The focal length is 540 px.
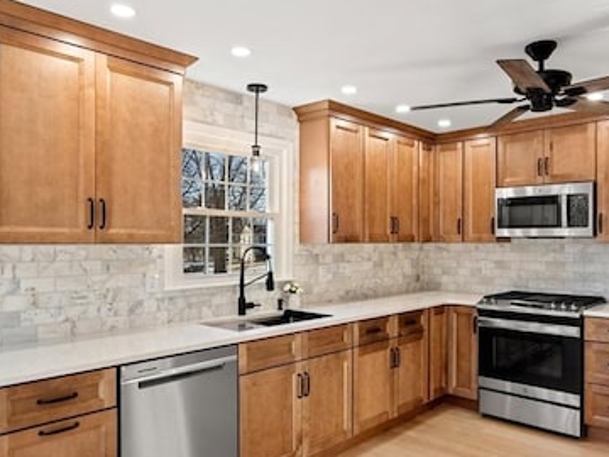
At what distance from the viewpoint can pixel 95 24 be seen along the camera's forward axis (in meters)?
2.66

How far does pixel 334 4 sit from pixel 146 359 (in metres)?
1.82

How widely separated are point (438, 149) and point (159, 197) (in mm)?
3040

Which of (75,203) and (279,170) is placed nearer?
(75,203)

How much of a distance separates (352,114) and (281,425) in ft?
7.82

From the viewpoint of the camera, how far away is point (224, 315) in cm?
366

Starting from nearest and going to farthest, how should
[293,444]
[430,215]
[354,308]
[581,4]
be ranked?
1. [581,4]
2. [293,444]
3. [354,308]
4. [430,215]

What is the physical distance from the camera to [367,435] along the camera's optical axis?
153 inches

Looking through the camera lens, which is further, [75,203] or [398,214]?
[398,214]

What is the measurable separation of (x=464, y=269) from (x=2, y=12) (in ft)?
14.1

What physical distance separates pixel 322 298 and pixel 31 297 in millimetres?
2215

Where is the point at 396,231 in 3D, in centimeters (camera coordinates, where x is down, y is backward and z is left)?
(3, -468, -82)

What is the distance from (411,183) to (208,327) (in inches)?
98.0

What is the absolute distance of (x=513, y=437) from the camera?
3.86 metres

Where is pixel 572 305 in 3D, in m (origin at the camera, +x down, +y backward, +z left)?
(0.58, -3.91, -2.02)

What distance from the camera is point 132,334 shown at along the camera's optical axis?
3010 mm

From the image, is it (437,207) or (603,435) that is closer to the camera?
(603,435)

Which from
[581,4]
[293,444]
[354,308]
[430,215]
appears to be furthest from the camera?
[430,215]

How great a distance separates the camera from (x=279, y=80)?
3.50 meters

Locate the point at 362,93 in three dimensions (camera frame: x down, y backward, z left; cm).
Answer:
(-95, -381, -42)

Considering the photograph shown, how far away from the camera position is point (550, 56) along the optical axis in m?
2.89

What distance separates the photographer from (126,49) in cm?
282

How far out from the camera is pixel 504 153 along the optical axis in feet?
15.0
